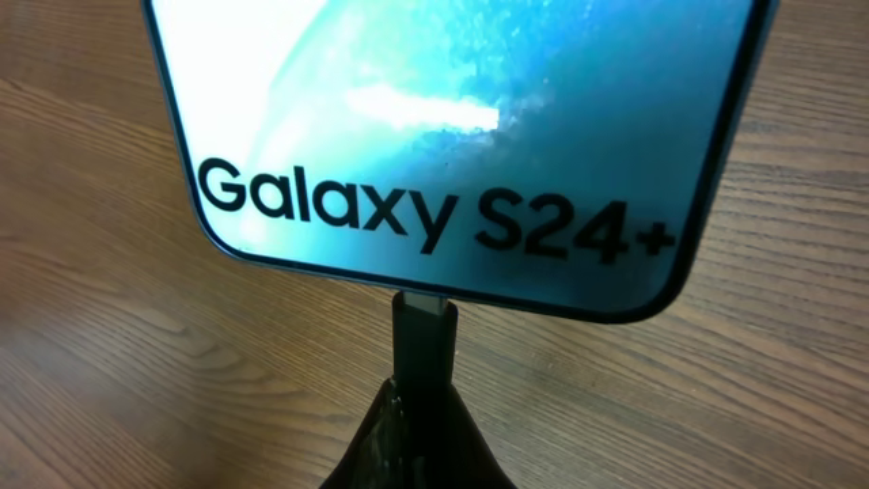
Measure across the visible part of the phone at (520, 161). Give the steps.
Physical span ~ 7.4 cm
Edges: (182, 161), (724, 161)
Span in the image = 724 - 182 = 542 px
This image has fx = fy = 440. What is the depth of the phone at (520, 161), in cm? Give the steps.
Distance = focal length * physical span / span in the image = 440 * 7.4 / 542 = 6.0 cm
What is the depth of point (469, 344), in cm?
31.3
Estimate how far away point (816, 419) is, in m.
0.245
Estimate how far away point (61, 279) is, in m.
0.460
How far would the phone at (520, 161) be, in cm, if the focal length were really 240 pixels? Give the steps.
Distance = focal length * physical span / span in the image = 240 * 7.4 / 542 = 3.3 cm
